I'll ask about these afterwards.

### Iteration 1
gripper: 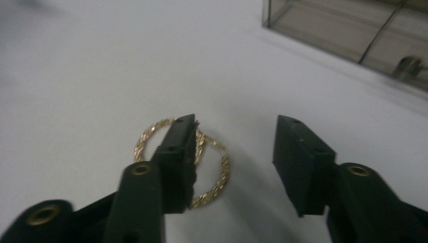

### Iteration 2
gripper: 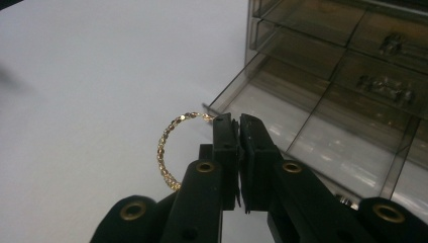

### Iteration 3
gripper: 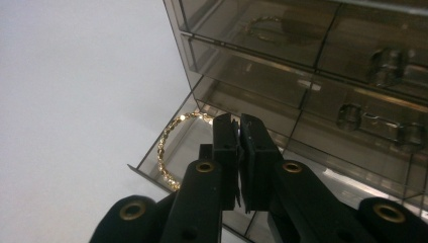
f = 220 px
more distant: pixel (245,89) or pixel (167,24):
pixel (167,24)
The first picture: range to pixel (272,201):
4 in
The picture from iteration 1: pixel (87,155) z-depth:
6 in
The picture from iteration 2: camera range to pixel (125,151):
8 in
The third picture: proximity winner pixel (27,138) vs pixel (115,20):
pixel (27,138)
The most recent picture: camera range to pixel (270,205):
3 in
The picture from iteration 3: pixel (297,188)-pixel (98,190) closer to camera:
pixel (297,188)
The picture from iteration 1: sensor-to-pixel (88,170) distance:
5 in
